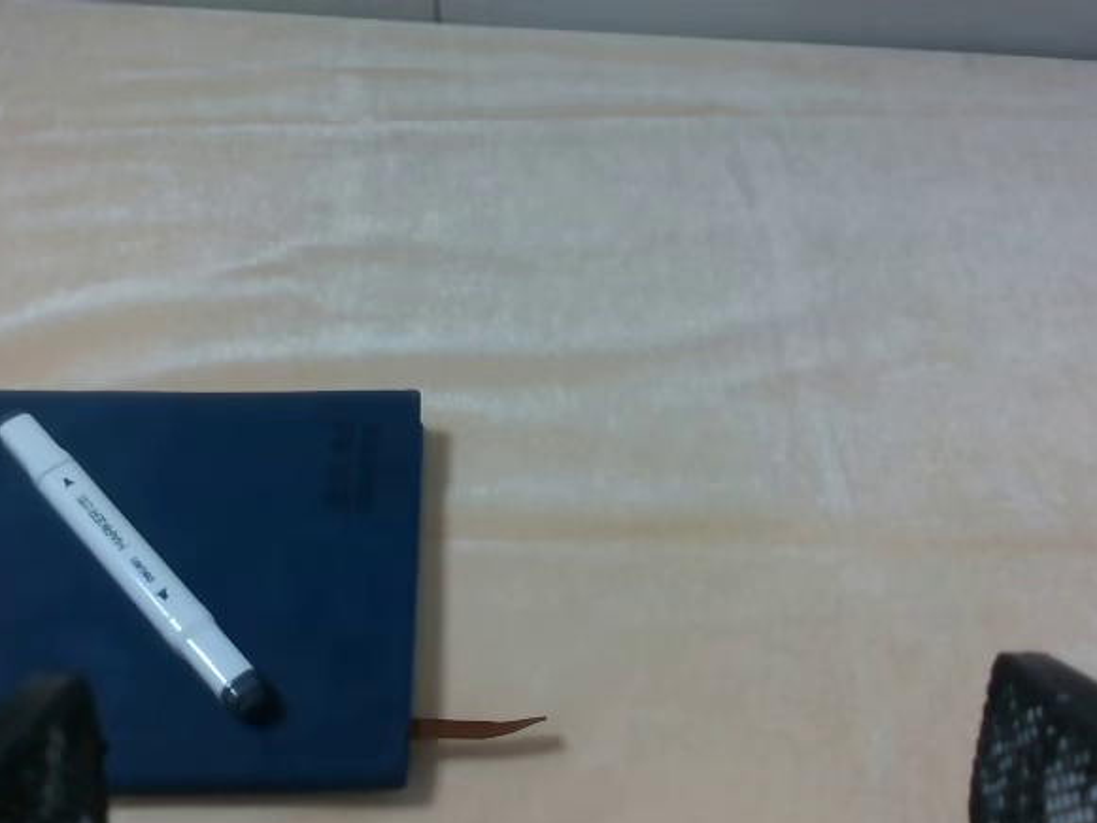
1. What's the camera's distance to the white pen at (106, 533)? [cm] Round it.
Estimated at 39 centimeters.
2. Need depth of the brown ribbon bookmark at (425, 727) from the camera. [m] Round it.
It's 0.37 meters away.
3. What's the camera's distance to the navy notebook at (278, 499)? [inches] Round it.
That's 16 inches.
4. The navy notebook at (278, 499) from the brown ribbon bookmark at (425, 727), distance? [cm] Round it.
About 10 centimeters.
